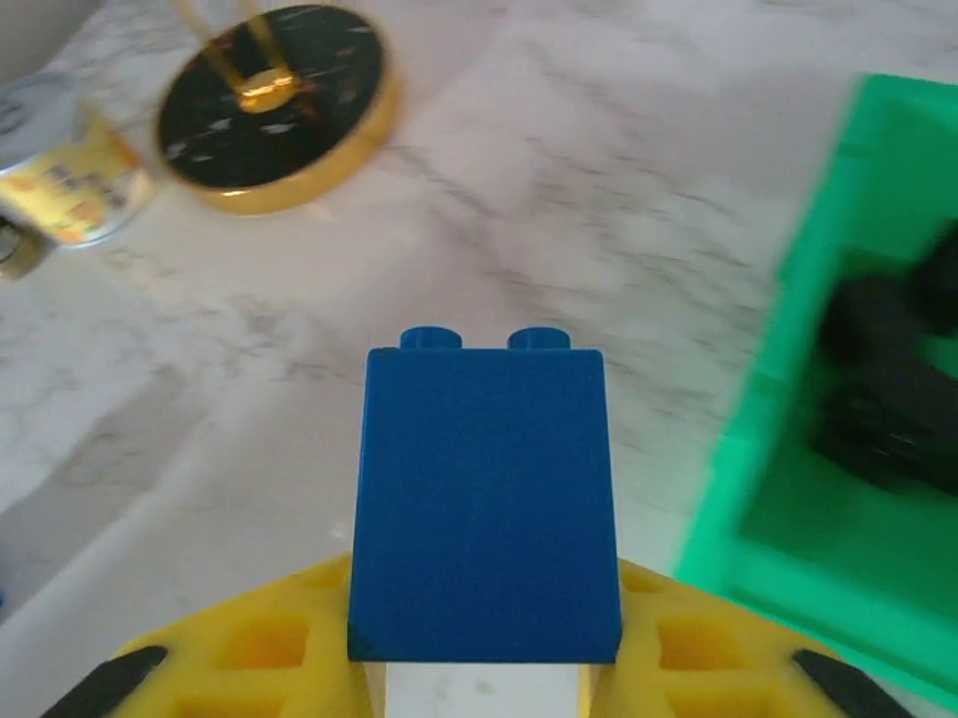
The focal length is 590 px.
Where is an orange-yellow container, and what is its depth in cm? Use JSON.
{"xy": [75, 180], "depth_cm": 32.2}
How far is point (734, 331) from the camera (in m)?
0.25
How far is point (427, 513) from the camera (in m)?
0.07
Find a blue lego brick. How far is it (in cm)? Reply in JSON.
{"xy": [484, 545], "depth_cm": 7.0}
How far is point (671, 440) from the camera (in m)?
0.24
